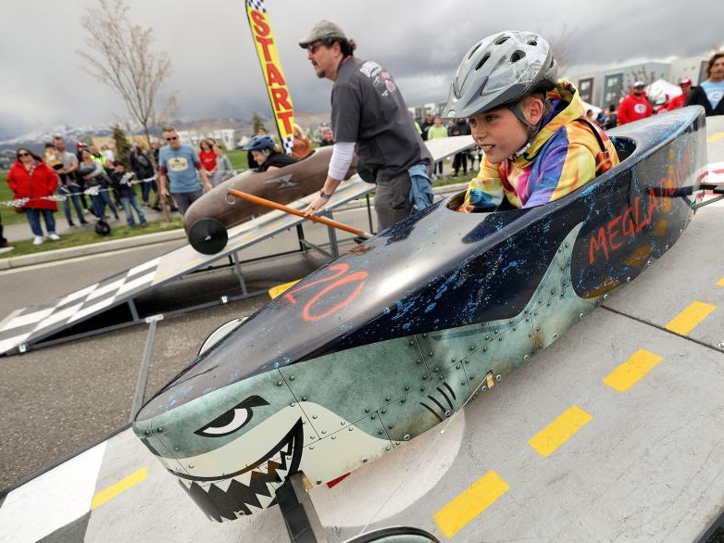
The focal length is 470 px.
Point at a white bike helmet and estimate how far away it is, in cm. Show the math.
Location: (502, 74)
Edges: (443, 111), (550, 48)
Size in pixels = √((550 - 443)² + (111 - 48)²) = 124 px
True size ≈ 30.3 cm
Depth = focal length × true size / size in pixels = 470 × 30.3 / 124 = 114.8 cm
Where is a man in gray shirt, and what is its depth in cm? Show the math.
Location: (368, 126)
Edges: (325, 20), (403, 219)
Size in pixels = √((403 - 325)² + (219 - 20)²) = 214 px
True size ≈ 84.6 cm
Depth = focal length × true size / size in pixels = 470 × 84.6 / 214 = 185.8 cm
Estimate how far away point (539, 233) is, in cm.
106.6
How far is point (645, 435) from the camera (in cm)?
100.0
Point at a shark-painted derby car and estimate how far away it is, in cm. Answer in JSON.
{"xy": [417, 324], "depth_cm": 94.9}
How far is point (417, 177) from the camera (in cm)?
196.9
